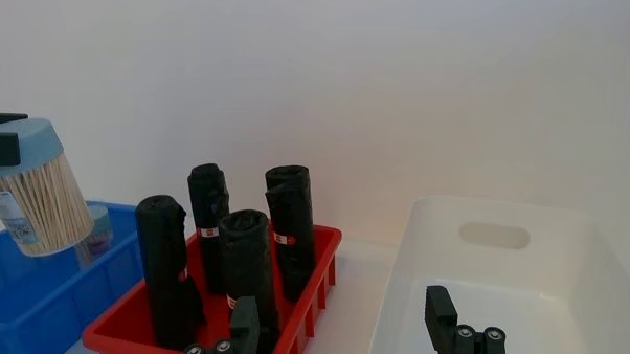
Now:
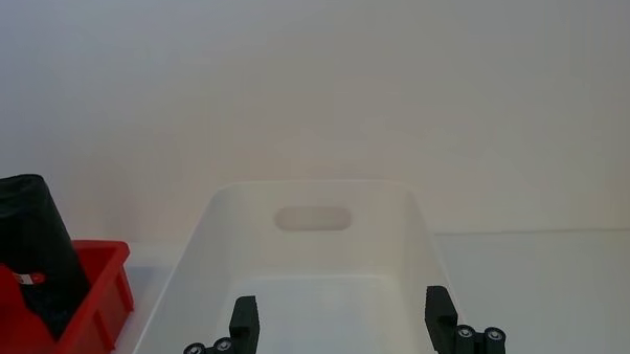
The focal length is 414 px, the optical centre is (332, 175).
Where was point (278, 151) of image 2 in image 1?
[465, 176]
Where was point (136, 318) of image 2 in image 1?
[335, 291]
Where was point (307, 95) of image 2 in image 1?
[498, 131]
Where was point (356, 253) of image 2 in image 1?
[529, 274]
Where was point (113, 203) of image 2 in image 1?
[320, 202]
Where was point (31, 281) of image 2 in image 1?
[286, 241]
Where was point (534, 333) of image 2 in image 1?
out of view
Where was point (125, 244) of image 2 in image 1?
[339, 231]
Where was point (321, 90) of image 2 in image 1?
[512, 127]
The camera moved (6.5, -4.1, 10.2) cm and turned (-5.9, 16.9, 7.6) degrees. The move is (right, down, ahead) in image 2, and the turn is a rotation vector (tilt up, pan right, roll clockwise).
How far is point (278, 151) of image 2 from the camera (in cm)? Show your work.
In image 1: (465, 176)
Lens distortion: small
Without the rotation = (465, 176) rotated by (5.9, -16.9, -7.6) degrees = (335, 125)
Shift in x = 335 - 278 = 57 px
Pixels from centre = 335 - 332 = 3 px
Depth = (focal length * move right - pixels from centre * move ahead) / shift = (414 * 6.5 - 3 * 10.2) / 57 = (2691 - 30.6) / 57 = 2660.4 / 57 = 46.7 cm
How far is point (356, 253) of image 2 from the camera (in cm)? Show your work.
In image 1: (529, 274)
Lens distortion: small
Without the rotation = (529, 274) rotated by (5.9, -16.9, -7.6) degrees = (400, 207)
Shift in y = 207 - 253 = -46 px
Pixels from centre = 207 - 175 = 32 px
Depth = (focal length * move down - pixels from centre * move ahead) / shift = (414 * (-4.1) - 32 * 10.2) / (-46) = (-1697.4 - 326.4) / (-46) = -2023.8 / (-46) = 44.0 cm
